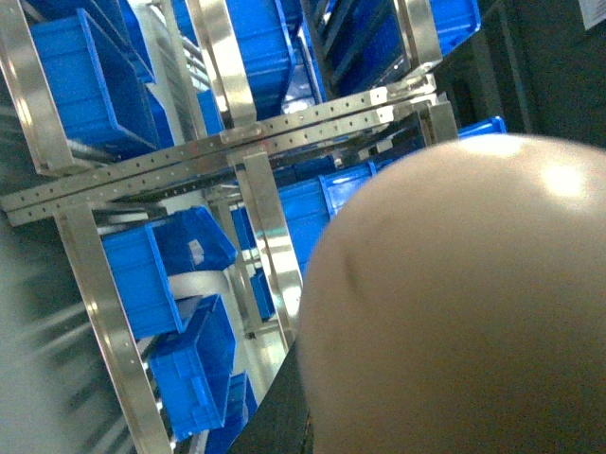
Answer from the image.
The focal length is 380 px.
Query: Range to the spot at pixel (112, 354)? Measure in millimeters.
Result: 1186 mm
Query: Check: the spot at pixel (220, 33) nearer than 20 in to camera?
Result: nope
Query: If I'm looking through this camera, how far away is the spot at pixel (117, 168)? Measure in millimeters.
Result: 1253 mm
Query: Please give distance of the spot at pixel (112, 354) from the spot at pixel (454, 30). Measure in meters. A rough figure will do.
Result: 1.46 m
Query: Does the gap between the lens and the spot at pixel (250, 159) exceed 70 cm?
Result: yep
